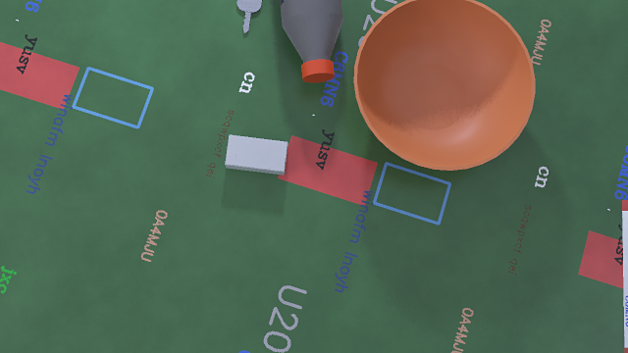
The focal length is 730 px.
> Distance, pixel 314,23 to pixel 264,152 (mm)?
127
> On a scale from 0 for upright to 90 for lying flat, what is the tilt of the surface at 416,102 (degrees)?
90
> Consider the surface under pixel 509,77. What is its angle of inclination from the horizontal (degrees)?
58
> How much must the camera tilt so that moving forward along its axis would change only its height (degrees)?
10
